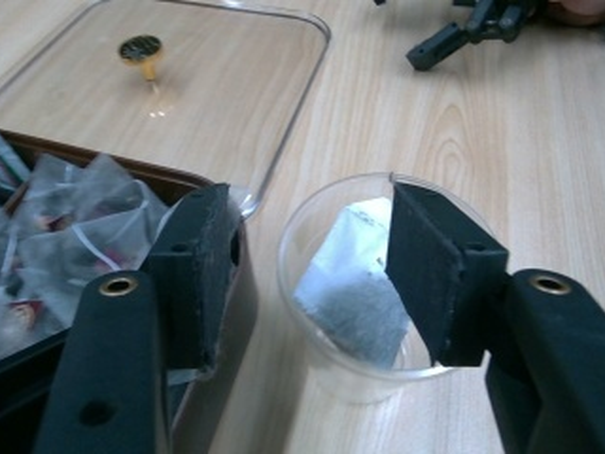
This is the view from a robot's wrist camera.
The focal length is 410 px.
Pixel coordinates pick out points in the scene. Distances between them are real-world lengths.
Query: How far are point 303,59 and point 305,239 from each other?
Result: 23.9 cm
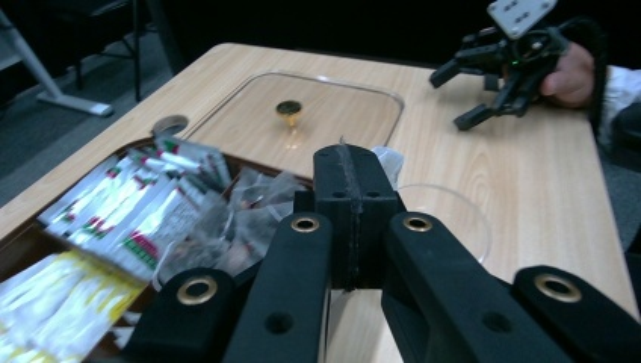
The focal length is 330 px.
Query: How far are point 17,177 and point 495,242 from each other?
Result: 188.7 cm
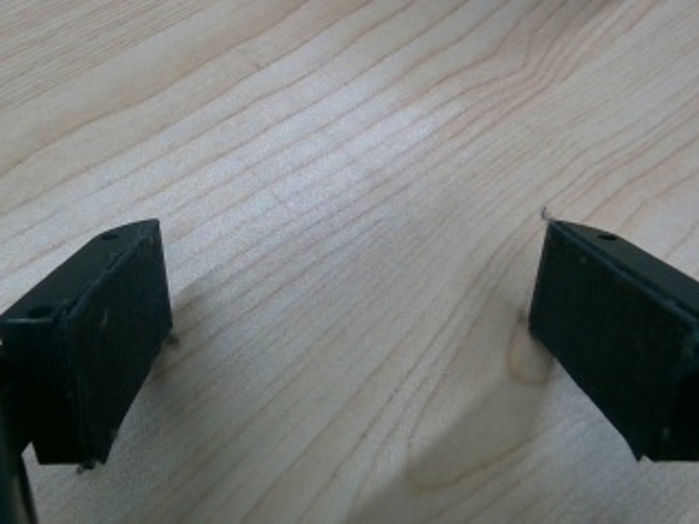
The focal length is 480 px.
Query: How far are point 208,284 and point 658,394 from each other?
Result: 8.3 cm
